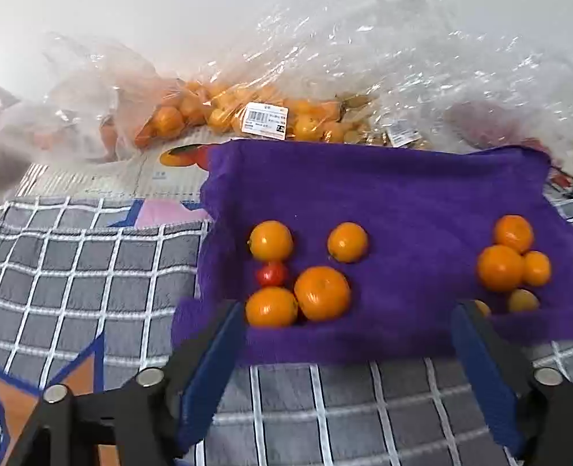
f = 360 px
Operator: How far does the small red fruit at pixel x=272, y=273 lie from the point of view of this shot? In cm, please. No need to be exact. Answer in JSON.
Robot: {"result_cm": 26}
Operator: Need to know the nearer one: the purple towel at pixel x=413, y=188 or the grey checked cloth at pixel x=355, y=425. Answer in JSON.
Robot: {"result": "grey checked cloth"}
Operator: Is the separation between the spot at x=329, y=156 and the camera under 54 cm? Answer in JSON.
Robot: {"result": true}
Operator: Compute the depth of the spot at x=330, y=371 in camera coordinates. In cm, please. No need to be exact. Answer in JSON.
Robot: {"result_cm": 24}
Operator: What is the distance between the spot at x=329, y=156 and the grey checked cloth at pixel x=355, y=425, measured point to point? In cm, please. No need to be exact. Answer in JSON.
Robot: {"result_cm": 25}
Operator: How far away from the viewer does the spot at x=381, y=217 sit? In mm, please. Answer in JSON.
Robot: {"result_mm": 330}
